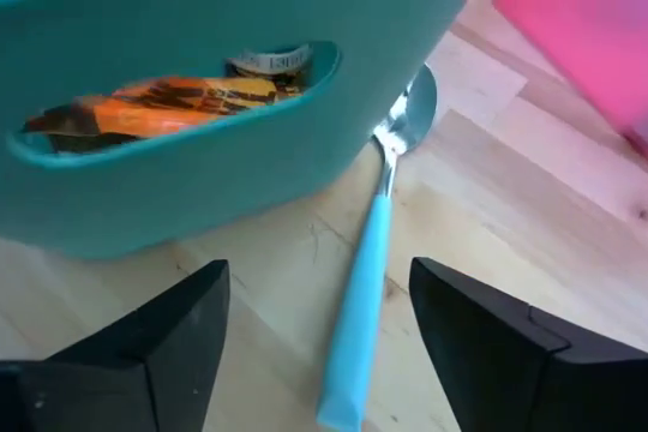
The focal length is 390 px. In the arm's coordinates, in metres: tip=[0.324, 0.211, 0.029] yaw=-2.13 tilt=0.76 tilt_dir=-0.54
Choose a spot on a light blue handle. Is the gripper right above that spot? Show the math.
Light blue handle: pixel (354, 342)
Going straight down, the gripper lands at: (323, 307)
Offset right in the picture ≈ 0.009 m
Offset up in the picture ≈ -0.014 m
Picture right, in the arm's axes = (cos(yaw), sin(yaw)) = (cos(-2.13), sin(-2.13)) = (-0.531, -0.848)
Picture up, in the arm's axes = (-sin(yaw), cos(yaw)) = (0.848, -0.531)
Move = offset right · picture right + offset up · picture up = 0.009 · (-0.531, -0.848) + (-0.014) · (0.848, -0.531) = (-0.017, 0.000) m
Goal = tip + move = (0.324, 0.211) + (-0.017, 0.000) = (0.307, 0.211) m
Distance to move = √((-0.017)² + 0.000²) = 0.017 m
Lined up (within 0.02 m)? 0.017 < 0.02, so yes
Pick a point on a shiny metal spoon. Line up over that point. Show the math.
Shiny metal spoon: pixel (402, 130)
Going straight down, the gripper lands at: (323, 307)
Offset right in the picture ≈ 0.039 m
Offset up in the picture ≈ 0.080 m
Picture right, in the arm's axes = (cos(yaw), sin(yaw)) = (cos(-2.13), sin(-2.13)) = (-0.531, -0.848)
Picture up, in the arm's axes = (-sin(yaw), cos(yaw)) = (0.848, -0.531)
Move = offset right · picture right + offset up · picture up = 0.039 · (-0.531, -0.848) + 0.080 · (0.848, -0.531) = (0.047, -0.076) m
Goal = tip + move = (0.324, 0.211) + (0.047, -0.076) = (0.371, 0.135) m
Distance to move = √(0.047² + (-0.076)²) = 0.089 m
Lined up to begin with (within 0.02 m)? 0.089 ≥ 0.02, so no
